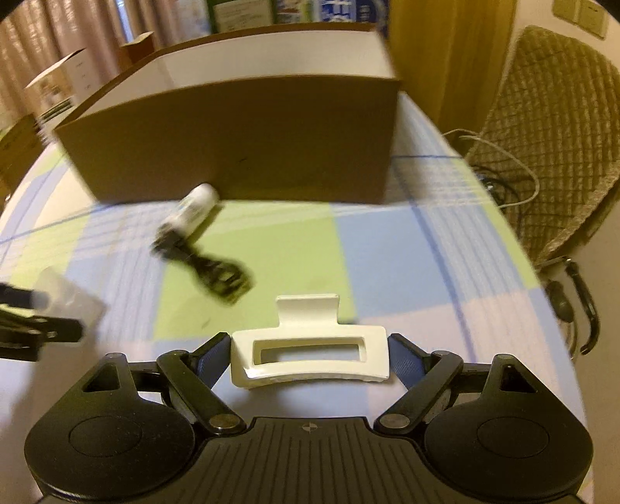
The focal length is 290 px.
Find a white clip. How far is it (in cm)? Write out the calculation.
Location: (309, 319)
Edges: (232, 343), (386, 335)
Size in the image = √((386 − 232)² + (343 − 335)²) = 154 px
True size ≈ 7.4 cm
Distance from the camera = focal length × true size ÷ size in the image = 290 × 7.4 ÷ 154 = 13.9 cm
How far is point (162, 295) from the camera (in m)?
0.211
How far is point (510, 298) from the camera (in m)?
0.185
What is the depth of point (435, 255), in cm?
21.4
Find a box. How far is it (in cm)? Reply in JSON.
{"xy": [281, 111], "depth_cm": 17.9}
